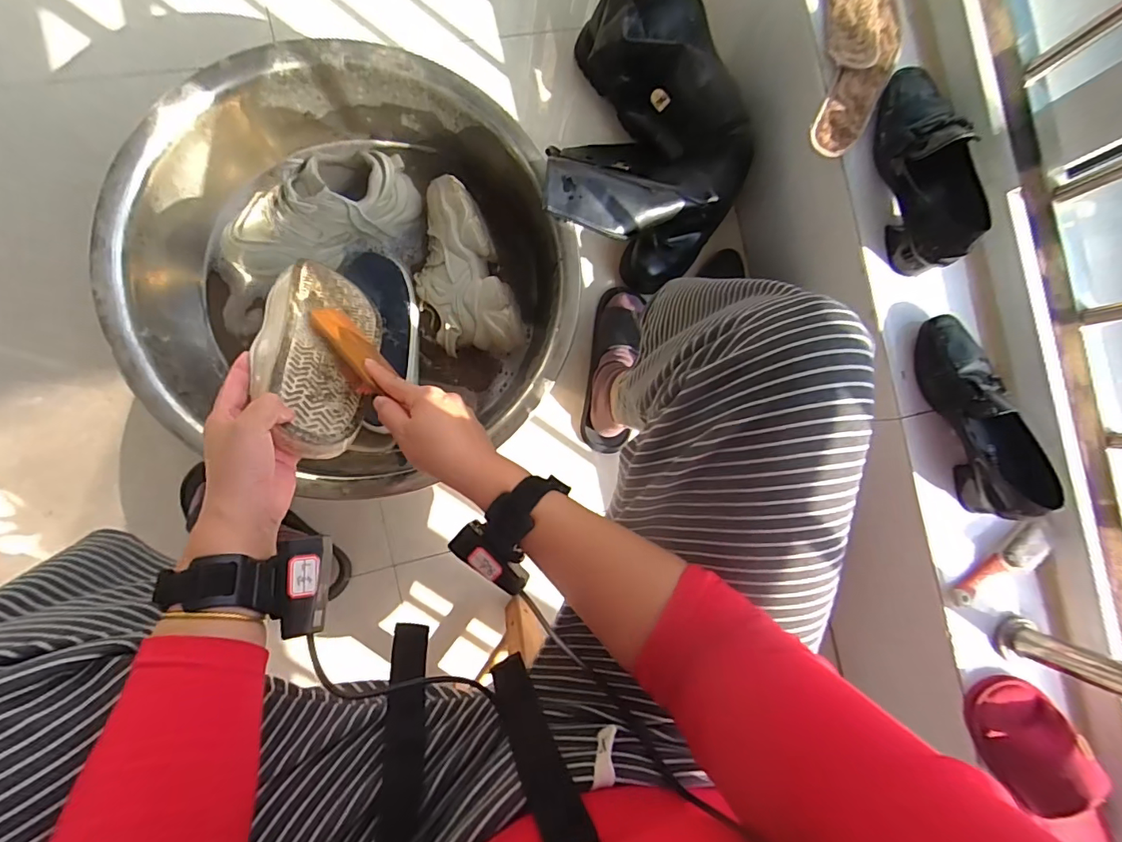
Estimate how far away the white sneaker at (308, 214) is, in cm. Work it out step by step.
Opposite edges: (218, 238), (425, 219)
Physical span across the line of sight ≈ 28.3 cm
Span in pixels = √((425 - 218)² + (238 - 219)²) = 208 px
Focal length ≈ 490 px
Distance from the camera = focal length × physical span / span in pixels = 490 × 28.3 / 208 = 66.7 cm
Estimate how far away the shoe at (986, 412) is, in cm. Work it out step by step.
Opposite edges: (924, 321), (1024, 519)
Physical span across the line of sight ≈ 27.4 cm
Span in pixels = √((1024 - 924)² + (519 - 321)²) = 222 px
Distance from the camera = focal length × physical span / span in pixels = 490 × 27.4 / 222 = 60.5 cm
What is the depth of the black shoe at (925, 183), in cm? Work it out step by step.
Opposite edges: (915, 66), (943, 267)
Physical span across the line of sight ≈ 25.1 cm
Span in pixels = √((943 - 915)² + (267 - 66)²) = 203 px
Distance from the camera = focal length × physical span / span in pixels = 490 × 25.1 / 203 = 60.6 cm
